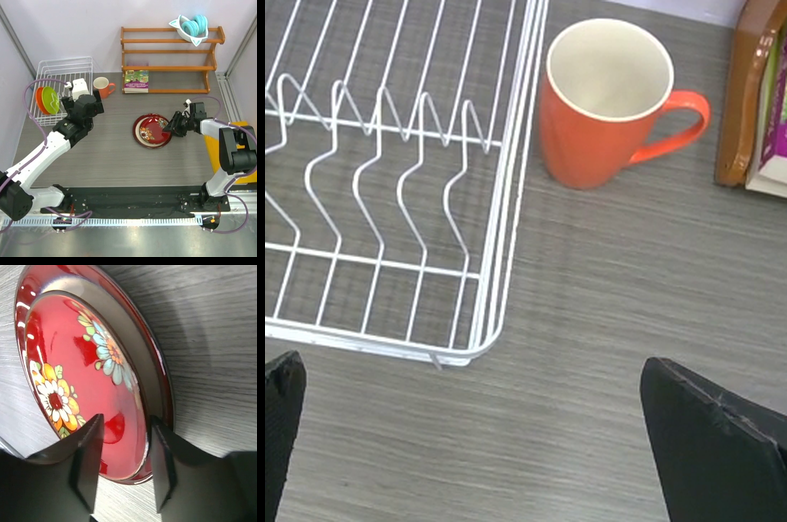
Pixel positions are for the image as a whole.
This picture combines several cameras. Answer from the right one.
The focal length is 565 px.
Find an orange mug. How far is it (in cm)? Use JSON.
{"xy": [605, 100], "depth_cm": 42.7}
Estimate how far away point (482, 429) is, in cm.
37.5
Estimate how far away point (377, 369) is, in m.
0.385
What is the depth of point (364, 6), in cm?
49.0
